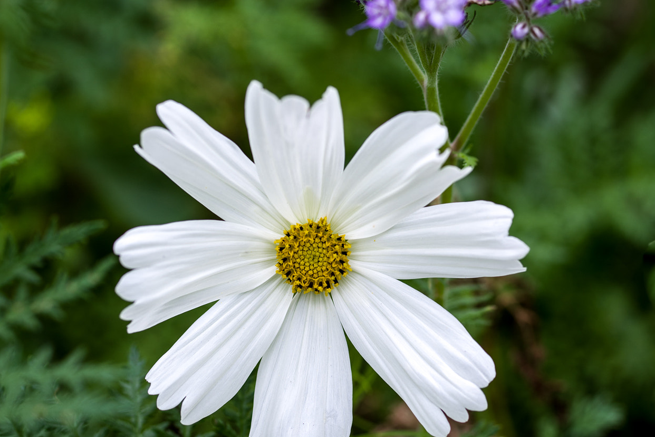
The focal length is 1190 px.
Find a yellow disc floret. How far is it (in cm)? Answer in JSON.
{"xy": [312, 257], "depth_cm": 22.1}
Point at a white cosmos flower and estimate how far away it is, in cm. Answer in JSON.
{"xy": [310, 272], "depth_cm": 22.1}
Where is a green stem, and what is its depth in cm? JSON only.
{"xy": [484, 97], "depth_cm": 20.8}
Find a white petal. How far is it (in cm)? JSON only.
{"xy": [304, 391], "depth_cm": 21.8}
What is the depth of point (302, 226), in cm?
22.4
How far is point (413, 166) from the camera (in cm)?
20.0
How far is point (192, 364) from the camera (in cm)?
21.3
